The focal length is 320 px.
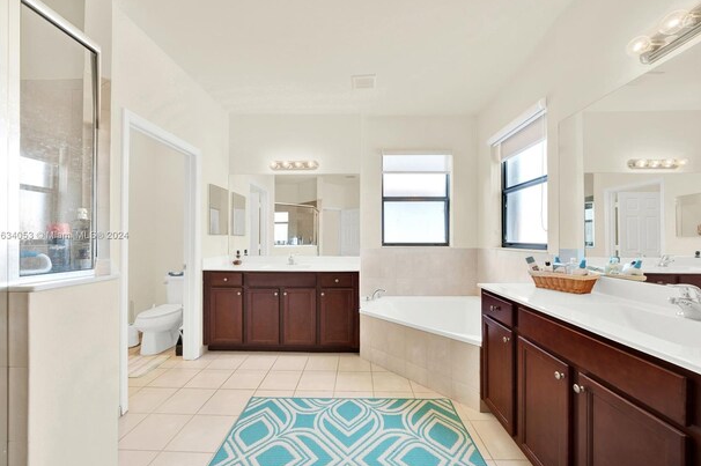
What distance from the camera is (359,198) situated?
12.1 feet

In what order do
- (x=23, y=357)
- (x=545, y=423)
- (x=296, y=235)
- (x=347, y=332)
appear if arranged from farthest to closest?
(x=296, y=235), (x=347, y=332), (x=545, y=423), (x=23, y=357)

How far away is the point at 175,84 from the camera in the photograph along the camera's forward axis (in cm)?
264

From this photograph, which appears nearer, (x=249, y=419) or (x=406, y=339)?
(x=249, y=419)

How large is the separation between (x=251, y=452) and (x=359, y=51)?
107 inches

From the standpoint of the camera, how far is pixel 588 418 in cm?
116

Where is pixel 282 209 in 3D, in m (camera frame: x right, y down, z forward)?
(-0.81, -0.27, 3.79)

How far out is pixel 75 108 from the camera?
1.35 m

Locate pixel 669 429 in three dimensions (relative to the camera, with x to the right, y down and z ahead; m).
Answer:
(0.87, 0.53, 0.85)

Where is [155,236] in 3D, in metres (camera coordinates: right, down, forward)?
(-2.41, 0.05, 3.92)

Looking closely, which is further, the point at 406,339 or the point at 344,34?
the point at 406,339

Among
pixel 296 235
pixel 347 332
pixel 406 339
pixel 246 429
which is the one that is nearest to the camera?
pixel 246 429

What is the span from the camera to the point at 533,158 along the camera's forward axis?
2.72m

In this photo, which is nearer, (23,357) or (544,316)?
(23,357)

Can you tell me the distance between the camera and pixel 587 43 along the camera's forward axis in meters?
1.83

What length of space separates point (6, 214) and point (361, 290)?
279 cm

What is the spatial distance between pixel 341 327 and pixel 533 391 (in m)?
1.95

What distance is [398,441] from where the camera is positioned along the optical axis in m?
1.81

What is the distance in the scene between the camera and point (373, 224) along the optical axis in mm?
3585

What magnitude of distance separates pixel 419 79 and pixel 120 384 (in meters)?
3.25

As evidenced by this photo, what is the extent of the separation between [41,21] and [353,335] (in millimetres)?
2957

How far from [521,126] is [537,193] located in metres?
0.58

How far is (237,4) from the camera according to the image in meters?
1.96
